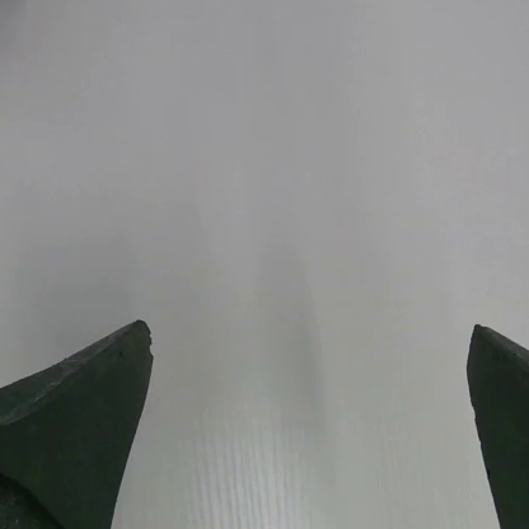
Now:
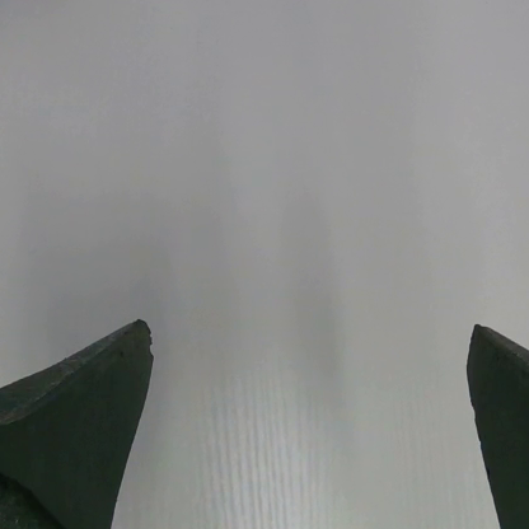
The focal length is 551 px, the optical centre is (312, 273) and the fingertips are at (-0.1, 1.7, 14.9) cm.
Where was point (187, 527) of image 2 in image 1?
out of view
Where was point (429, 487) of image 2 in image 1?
[402, 500]
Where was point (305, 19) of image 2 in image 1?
[269, 70]
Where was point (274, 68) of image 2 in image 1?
[241, 114]
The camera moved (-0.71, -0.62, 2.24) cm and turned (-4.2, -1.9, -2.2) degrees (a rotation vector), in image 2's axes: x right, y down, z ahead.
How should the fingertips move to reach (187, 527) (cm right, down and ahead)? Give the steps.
Same point in image 1: out of view, so can't triangulate
Depth ~ 24.9 cm
Right of the camera = (x - centre x) * depth / focal length = (187 - 312) * 24.9 / 551 = -5.6 cm
Down from the camera = (y - centre y) * depth / focal length = (527 - 273) * 24.9 / 551 = 11.5 cm
From the fingertips = (right, down, depth) - fingertips = (-5.6, 11.5, 24.9) - (-0.1, 1.7, 14.9) = (-5.5, 9.8, 10.0) cm
Would closing now pinch that exact spot? no
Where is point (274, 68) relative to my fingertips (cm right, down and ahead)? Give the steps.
Same point in image 1: (241, 114)
Lens distortion: small
With the camera's turn undone = (241, 114) rotated by (4.2, 1.9, 2.2) degrees = (265, 68)
Shift in x = 265 - 274 = -9 px, too small to triangulate
Depth ~ 32.5 cm
Right of the camera = (x - centre x) * depth / focal length = (274 - 312) * 32.5 / 551 = -2.2 cm
Down from the camera = (y - centre y) * depth / focal length = (68 - 273) * 32.5 / 551 = -12.1 cm
From the fingertips = (right, down, depth) - fingertips = (-2.2, -12.1, 32.5) - (-0.1, 1.7, 14.9) = (-2.1, -13.8, 17.6) cm
Would closing now pinch that exact spot? no
